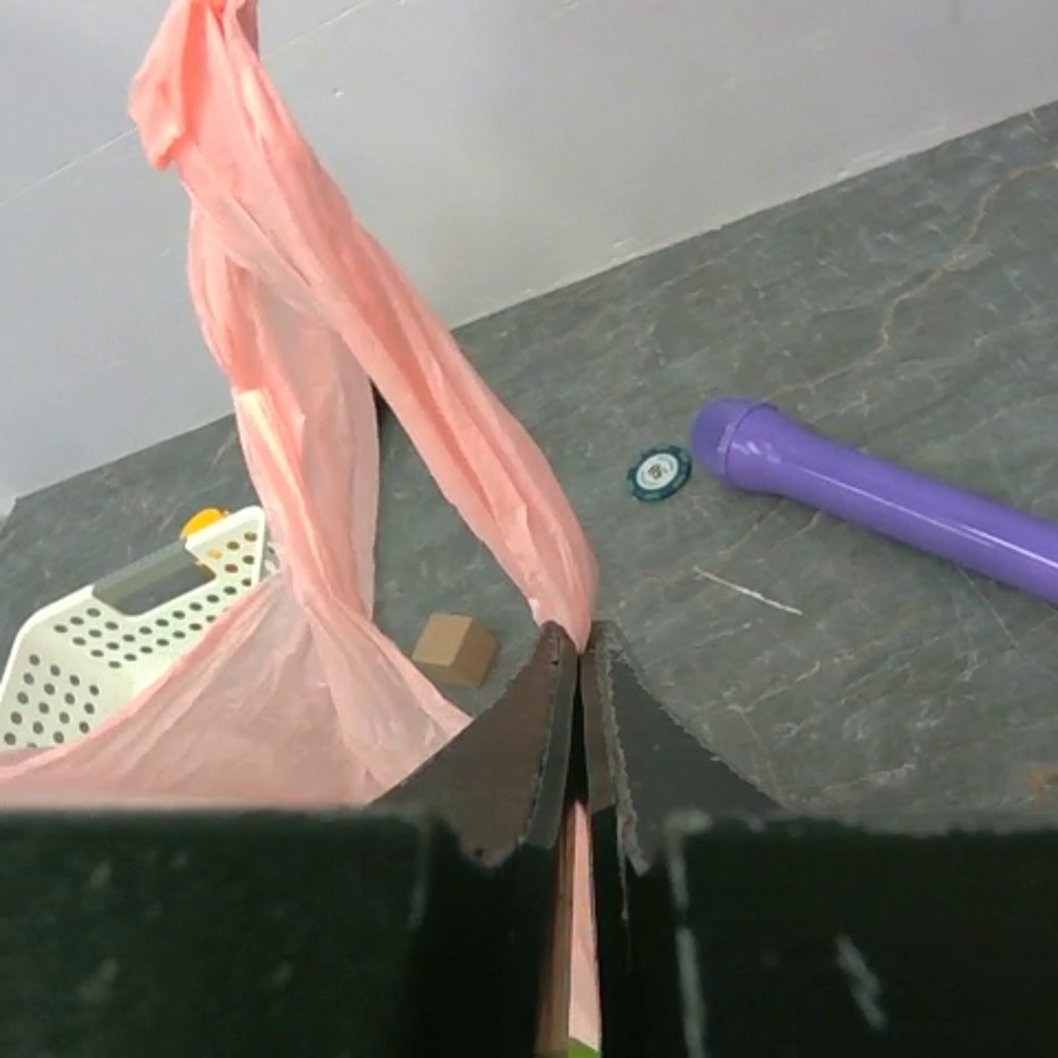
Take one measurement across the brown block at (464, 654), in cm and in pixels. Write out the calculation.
True span ≈ 4.3 cm
Opposite edges: (419, 636), (490, 665)
Span in the image = √((490 - 419)² + (665 - 636)²) = 77 px
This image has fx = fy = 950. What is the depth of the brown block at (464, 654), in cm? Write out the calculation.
Depth = focal length × true span / span in the image = 950 × 4.3 / 77 = 53.1 cm
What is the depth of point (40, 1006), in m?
0.030
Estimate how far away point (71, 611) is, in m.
0.608
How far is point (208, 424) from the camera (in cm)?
84.7
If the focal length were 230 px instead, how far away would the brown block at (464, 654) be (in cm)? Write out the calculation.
Depth = focal length × true span / span in the image = 230 × 4.3 / 77 = 12.8 cm
